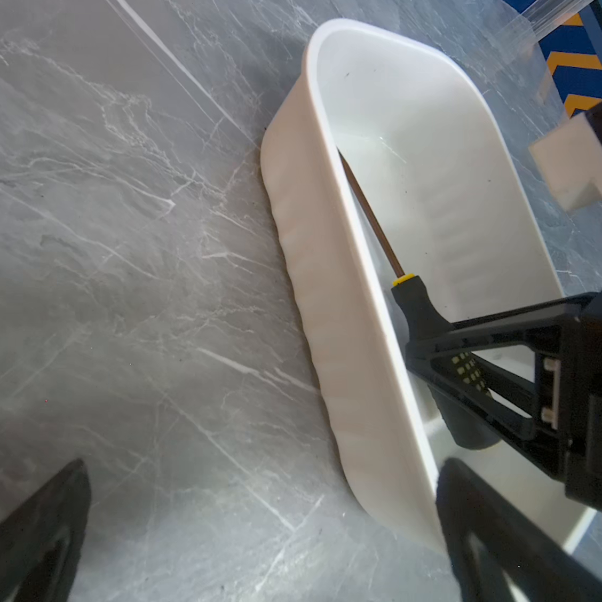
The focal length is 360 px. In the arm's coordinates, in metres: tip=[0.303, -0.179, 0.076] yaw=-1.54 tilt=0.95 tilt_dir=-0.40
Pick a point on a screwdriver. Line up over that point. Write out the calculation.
Screwdriver: at (426, 325)
Spot straight below the gripper: (185, 463)
Error right in the image ≈ 0.130 m
Error up in the image ≈ 0.063 m
Image right, in the arm's axes = (cos(yaw), sin(yaw)) = (cos(-1.54), sin(-1.54)) = (0.031, -1.000)
Image up, in the arm's axes = (-sin(yaw), cos(yaw)) = (1.000, 0.031)
Move = error right × image right + error up × image up = 0.130 × (0.031, -1.000) + 0.063 × (1.000, 0.031) = (0.067, -0.128) m
Target = tip + move = (0.303, -0.179) + (0.067, -0.128) = (0.370, -0.307) m
Length of the move = √(0.067² + (-0.128)²) = 0.144 m
Lined up already (within 0.02 m)? 0.144 ≥ 0.02, so no
